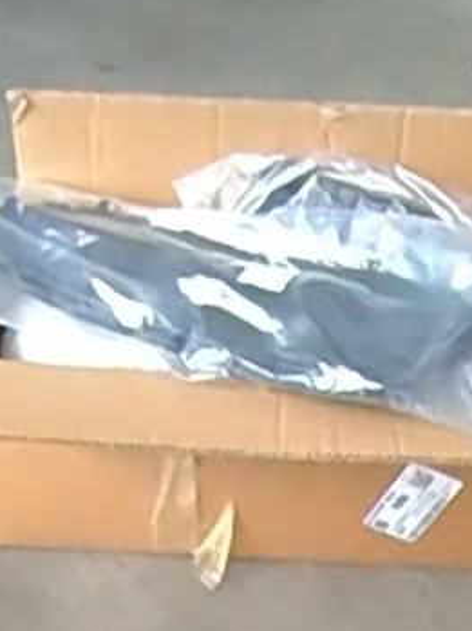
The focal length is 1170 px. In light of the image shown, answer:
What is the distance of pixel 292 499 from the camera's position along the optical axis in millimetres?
1114

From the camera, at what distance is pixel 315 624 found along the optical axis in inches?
41.76

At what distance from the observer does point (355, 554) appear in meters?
1.11

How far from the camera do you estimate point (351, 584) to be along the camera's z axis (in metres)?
1.10

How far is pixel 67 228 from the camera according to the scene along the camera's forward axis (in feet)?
3.65

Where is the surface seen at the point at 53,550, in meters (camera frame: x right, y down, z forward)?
(-0.175, 0.226, 1.124)

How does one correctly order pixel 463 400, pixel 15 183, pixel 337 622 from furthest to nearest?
pixel 15 183 > pixel 337 622 > pixel 463 400

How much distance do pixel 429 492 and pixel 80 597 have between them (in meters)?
0.34

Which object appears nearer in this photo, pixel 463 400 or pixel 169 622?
pixel 463 400

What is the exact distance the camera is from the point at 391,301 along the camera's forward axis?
3.256 ft

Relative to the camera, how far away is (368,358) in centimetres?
93.8

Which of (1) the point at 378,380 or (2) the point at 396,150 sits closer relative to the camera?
(1) the point at 378,380

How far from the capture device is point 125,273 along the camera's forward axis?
1.04 m

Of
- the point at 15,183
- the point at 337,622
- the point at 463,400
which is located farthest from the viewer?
the point at 15,183

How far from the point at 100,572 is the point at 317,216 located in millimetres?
394

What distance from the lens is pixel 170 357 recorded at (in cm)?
99.7

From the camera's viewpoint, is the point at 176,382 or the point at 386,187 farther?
the point at 386,187

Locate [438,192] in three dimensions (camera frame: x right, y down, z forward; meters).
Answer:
(0.193, -0.117, 1.118)

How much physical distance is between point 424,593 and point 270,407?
0.28 m

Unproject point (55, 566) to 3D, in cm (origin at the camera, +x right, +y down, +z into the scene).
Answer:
(-17.1, 23.8, 111.0)

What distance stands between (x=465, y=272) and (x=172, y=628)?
1.362 feet

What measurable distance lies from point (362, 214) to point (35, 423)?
372 millimetres

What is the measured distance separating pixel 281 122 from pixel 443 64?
802mm
